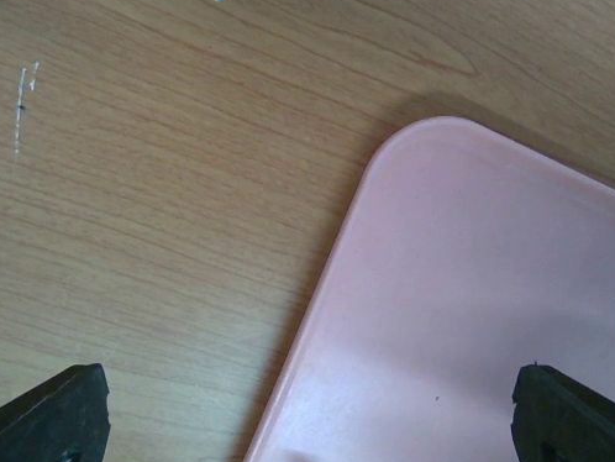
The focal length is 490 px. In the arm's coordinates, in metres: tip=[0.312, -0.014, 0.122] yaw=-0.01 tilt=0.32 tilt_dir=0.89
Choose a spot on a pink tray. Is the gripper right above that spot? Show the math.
Pink tray: pixel (483, 261)
Spot straight below the gripper: (258, 256)
Gap right in the picture ≈ 0.100 m
Gap up in the picture ≈ -0.007 m
Picture right, in the arm's axes = (cos(yaw), sin(yaw)) = (cos(-0.01), sin(-0.01)) = (1.000, -0.010)
Picture up, in the arm's axes = (-sin(yaw), cos(yaw)) = (0.010, 1.000)
Move = gap right · picture right + gap up · picture up = 0.100 · (1.000, -0.010) + (-0.007) · (0.010, 1.000) = (0.100, -0.008) m
Goal = tip + move = (0.312, -0.014) + (0.100, -0.008) = (0.412, -0.022) m
Length of the move = √(0.100² + (-0.008)²) = 0.100 m
Lined up (within 0.02 m)? 0.100 ≥ 0.02, so no
